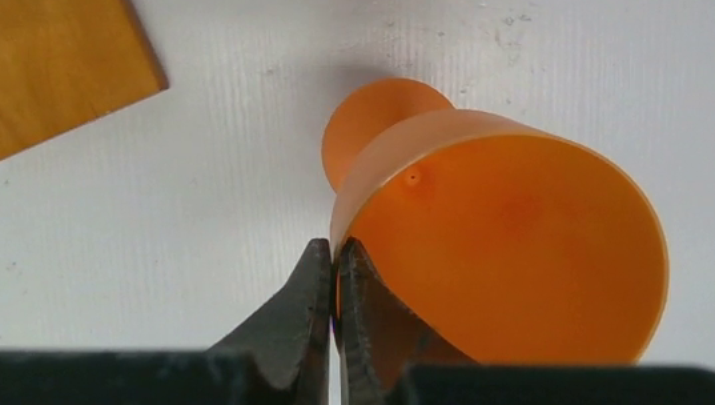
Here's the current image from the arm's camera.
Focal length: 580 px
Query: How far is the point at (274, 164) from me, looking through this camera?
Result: 35 centimeters
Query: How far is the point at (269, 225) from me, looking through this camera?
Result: 36 centimeters
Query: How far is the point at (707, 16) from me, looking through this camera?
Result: 35 centimeters
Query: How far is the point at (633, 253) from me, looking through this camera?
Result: 16 centimeters
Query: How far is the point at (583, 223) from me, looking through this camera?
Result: 17 centimeters
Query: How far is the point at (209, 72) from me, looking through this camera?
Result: 34 centimeters
